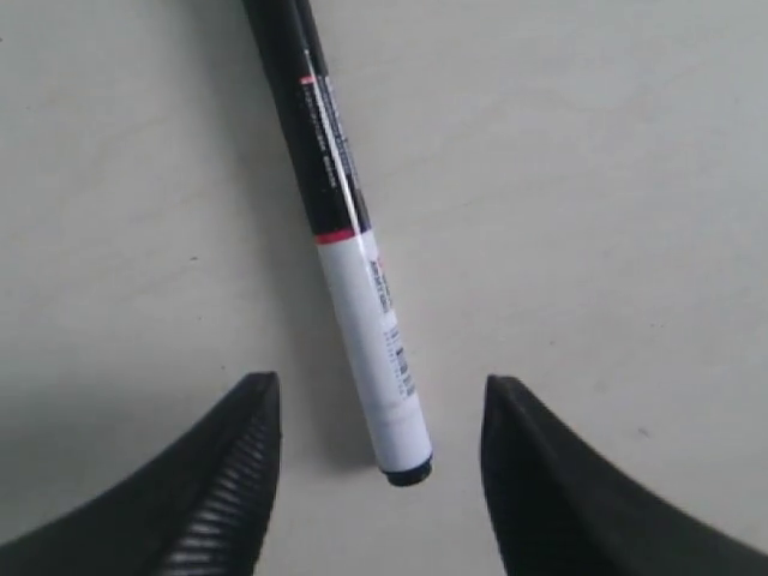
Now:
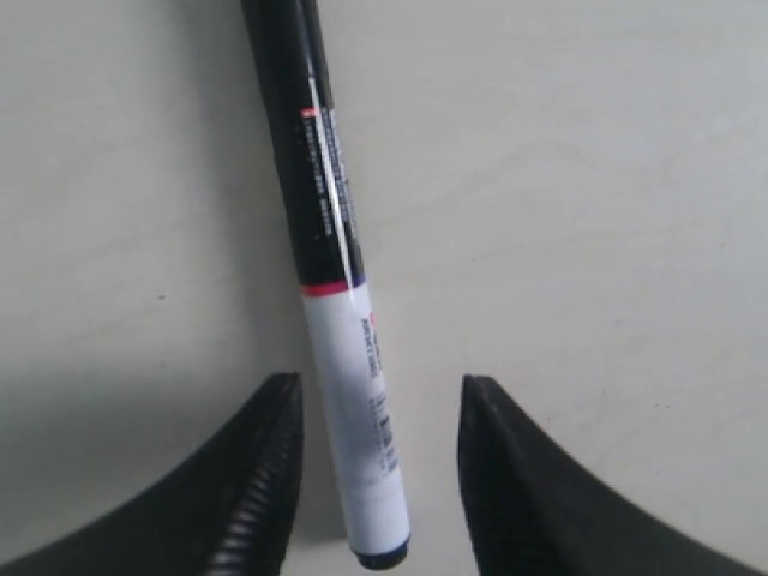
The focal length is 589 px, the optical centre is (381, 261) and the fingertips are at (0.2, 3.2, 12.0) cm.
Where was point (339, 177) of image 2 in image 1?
[338, 135]
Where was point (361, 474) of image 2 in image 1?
[382, 399]
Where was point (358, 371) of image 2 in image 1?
[371, 308]
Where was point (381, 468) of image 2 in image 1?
[399, 393]
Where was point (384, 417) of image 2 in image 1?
[399, 347]
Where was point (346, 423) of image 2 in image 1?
[364, 354]
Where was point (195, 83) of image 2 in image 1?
[203, 63]
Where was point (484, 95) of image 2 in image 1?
[469, 51]
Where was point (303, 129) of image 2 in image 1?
[302, 95]
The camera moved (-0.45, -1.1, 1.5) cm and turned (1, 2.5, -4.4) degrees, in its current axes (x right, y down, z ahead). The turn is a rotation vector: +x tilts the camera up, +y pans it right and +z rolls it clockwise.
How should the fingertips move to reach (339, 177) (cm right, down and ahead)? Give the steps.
Same point in image 1: (338, 135)
Lens distortion: small
Without the rotation = (338, 135) rotated by (-1, -2.5, 4.4) degrees = (322, 141)
Shift in y = 141 - 177 = -36 px
Pixels from centre = 141 - 261 = -120 px
Depth = (focal length * move down - pixels from centre * move ahead) / shift = (589 * (-1.1) - (-120) * 1.5) / (-36) = (-647.9 - (-180)) / (-36) = -467.9 / (-36) = 13.0 cm
Right of the camera = (x - centre x) * depth / focal length = (339 - 381) * 13.0 / 589 = -0.9 cm
Down from the camera = (y - centre y) * depth / focal length = (177 - 261) * 13.0 / 589 = -1.9 cm
Offset = (right, down, depth) - fingertips = (-0.9, -1.9, 13.0) - (0.2, 3.2, 12.0) = (-1.1, -5.1, 1.0) cm
Between the fingers? no
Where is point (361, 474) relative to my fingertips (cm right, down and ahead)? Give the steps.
Same point in image 1: (382, 399)
Lens distortion: small
Without the rotation = (382, 399) rotated by (-1, -2.5, 4.4) degrees = (345, 409)
Shift in y = 409 - 474 = -65 px
Pixels from centre = 409 - 261 = 148 px
Depth = (focal length * move down - pixels from centre * move ahead) / shift = (589 * (-1.1) - 148 * 1.5) / (-65) = (-647.9 - 222) / (-65) = -869.9 / (-65) = 13.4 cm
Right of the camera = (x - centre x) * depth / focal length = (361 - 381) * 13.4 / 589 = -0.5 cm
Down from the camera = (y - centre y) * depth / focal length = (474 - 261) * 13.4 / 589 = 4.8 cm
Offset = (right, down, depth) - fingertips = (-0.5, 4.8, 13.4) - (0.2, 3.2, 12.0) = (-0.7, 1.6, 1.4) cm
Between the fingers? no
